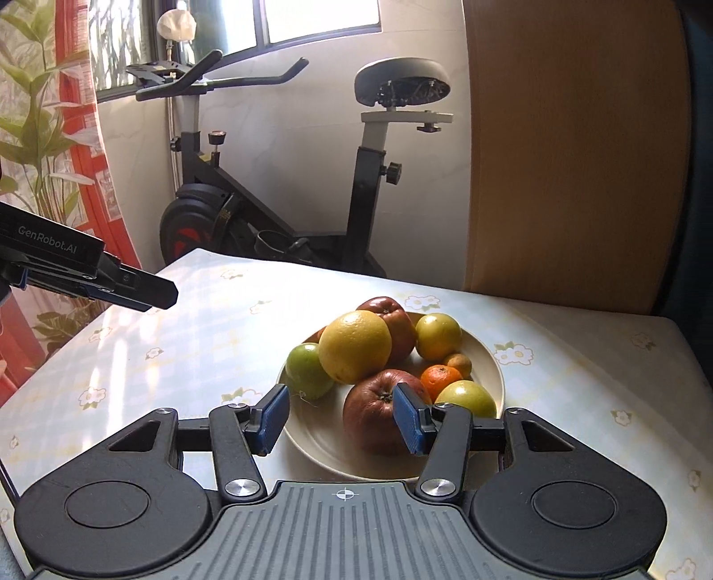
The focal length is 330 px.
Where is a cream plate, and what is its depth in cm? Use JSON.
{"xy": [490, 357], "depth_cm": 27.8}
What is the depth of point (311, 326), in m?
0.390
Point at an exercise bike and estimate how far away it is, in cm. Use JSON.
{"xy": [252, 211], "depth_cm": 91.2}
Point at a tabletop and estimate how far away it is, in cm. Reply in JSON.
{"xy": [200, 339], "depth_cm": 38.9}
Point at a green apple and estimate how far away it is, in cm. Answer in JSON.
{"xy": [308, 370], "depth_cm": 27.6}
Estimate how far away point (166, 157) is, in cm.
115.5
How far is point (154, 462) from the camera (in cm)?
6.0
